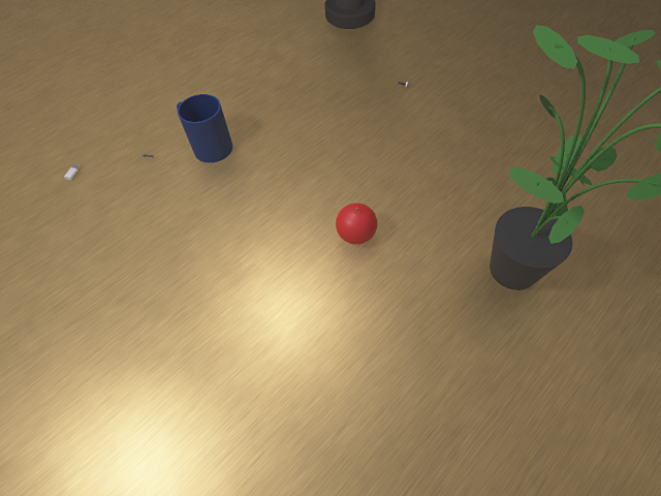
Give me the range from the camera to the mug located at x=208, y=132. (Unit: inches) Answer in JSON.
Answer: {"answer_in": 32.2}
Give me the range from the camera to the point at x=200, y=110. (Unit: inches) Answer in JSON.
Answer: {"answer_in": 33.9}
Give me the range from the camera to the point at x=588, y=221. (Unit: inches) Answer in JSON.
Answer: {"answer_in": 30.1}
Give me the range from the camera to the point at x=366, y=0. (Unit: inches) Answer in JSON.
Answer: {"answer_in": 43.5}
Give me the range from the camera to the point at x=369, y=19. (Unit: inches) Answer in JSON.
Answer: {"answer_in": 43.3}
